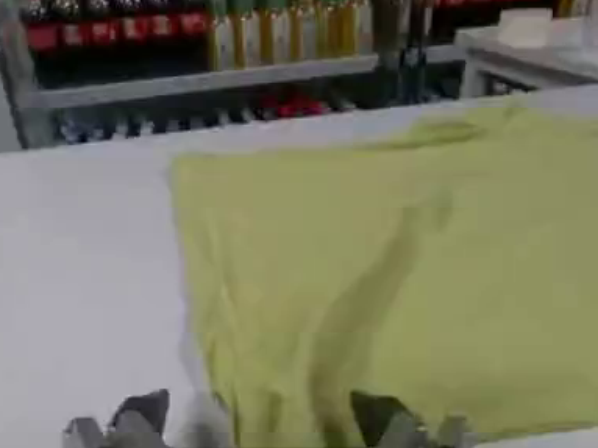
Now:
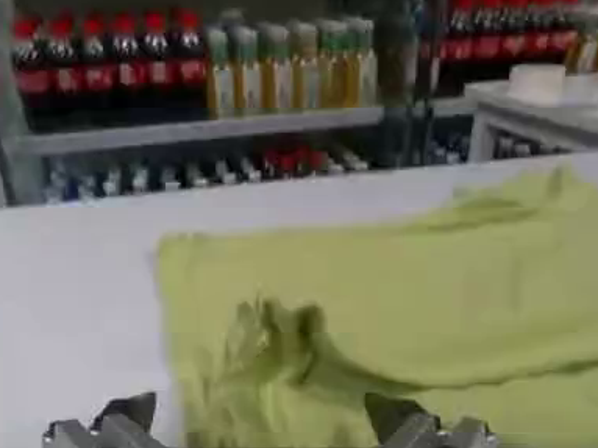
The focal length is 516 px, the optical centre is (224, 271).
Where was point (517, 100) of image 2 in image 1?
[505, 44]
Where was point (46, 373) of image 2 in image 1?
[79, 264]
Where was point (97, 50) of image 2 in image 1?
[102, 5]
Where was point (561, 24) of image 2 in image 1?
out of view
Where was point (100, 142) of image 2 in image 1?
[107, 95]
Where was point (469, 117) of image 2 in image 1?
[460, 63]
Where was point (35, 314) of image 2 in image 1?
[66, 226]
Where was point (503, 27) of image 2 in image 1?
out of view
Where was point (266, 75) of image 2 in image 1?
[264, 26]
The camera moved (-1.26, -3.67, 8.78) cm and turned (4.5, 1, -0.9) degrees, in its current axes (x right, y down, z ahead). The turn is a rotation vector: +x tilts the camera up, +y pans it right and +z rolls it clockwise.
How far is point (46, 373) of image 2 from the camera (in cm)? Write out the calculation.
In image 1: (79, 264)
Lens distortion: small
With the camera's turn undone = (79, 264) rotated by (-4.5, -1, 0.9) degrees = (69, 302)
Shift in y = 302 - 373 = -71 px
Pixels from centre = 302 - 271 = 31 px
Depth = (focal length × move down - pixels from centre × move ahead) / shift = (516 × (-3.67) - 31 × 8.78) / (-71) = (-1893.72 - 272.18) / (-71) = -2165.9 / (-71) = 30.5 cm
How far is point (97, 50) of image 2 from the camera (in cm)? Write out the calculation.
In image 1: (102, 5)
Lens distortion: small
With the camera's turn undone = (102, 5) rotated by (-4.5, -1, 0.9) degrees = (101, 52)
Shift in x = 101 - 97 = 4 px, too small to triangulate
Depth by eye ≈ 114.0 cm
